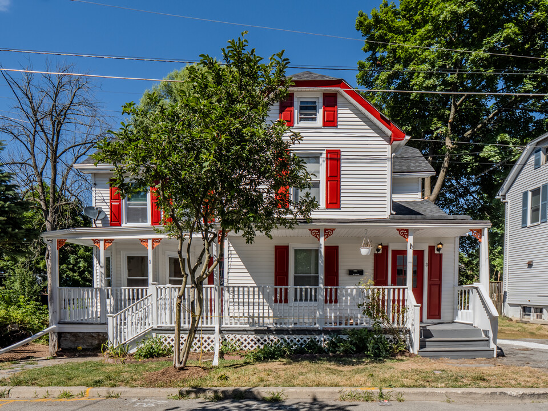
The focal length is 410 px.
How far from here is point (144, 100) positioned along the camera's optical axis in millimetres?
27000

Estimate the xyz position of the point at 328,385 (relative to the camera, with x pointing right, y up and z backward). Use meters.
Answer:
(1.00, -3.31, -7.54)

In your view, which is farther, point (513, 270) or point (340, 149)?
point (513, 270)

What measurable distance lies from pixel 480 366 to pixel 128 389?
7608 millimetres

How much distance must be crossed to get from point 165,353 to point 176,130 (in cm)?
609

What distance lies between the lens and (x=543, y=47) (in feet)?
67.8

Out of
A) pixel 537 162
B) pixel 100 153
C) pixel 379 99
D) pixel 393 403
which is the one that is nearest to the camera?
pixel 393 403

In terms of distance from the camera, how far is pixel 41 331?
1243 cm

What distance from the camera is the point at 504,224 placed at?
78.2 ft

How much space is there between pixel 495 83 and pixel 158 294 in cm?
1947

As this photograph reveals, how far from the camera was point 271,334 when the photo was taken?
1105cm

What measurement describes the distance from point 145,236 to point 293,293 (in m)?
4.65

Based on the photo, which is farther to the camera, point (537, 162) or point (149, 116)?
point (537, 162)

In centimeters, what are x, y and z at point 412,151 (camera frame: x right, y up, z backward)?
(567, 221, -1681)

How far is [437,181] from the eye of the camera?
24.0 m

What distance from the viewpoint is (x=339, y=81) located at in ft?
40.8

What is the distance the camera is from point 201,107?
777cm

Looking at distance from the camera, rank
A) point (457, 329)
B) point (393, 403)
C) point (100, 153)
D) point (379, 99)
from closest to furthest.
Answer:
1. point (393, 403)
2. point (100, 153)
3. point (457, 329)
4. point (379, 99)

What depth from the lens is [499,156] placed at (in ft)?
70.9

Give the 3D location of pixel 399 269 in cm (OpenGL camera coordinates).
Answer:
(407, -206, -1326)

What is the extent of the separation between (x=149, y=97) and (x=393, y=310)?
817cm

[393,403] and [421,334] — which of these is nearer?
[393,403]

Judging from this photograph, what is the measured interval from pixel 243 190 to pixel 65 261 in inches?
593
